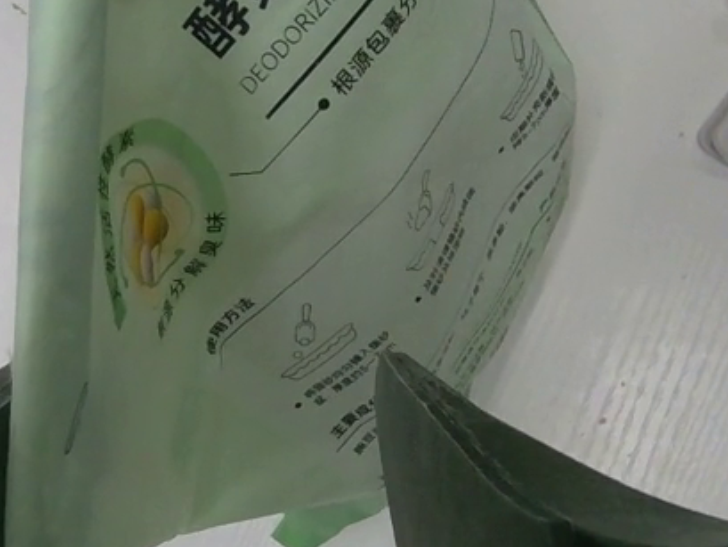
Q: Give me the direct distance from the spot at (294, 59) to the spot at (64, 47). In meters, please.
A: As the crow flies, the spot at (294, 59) to the spot at (64, 47) is 0.068 m.
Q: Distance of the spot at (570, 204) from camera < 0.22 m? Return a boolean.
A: false
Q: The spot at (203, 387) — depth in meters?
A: The photo places the spot at (203, 387) at a depth of 0.177 m.
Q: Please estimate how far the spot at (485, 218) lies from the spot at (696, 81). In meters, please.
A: Measured in 3D, the distance from the spot at (485, 218) to the spot at (696, 81) is 0.137 m.
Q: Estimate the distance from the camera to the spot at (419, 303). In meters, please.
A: From where the picture was taken, the spot at (419, 303) is about 0.227 m away.
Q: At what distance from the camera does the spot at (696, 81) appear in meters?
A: The photo places the spot at (696, 81) at a depth of 0.327 m.
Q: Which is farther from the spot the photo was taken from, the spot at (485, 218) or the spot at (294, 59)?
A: Of the spot at (485, 218) and the spot at (294, 59), the more remote from the camera is the spot at (485, 218).
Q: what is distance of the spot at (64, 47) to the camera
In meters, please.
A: The photo places the spot at (64, 47) at a depth of 0.104 m.
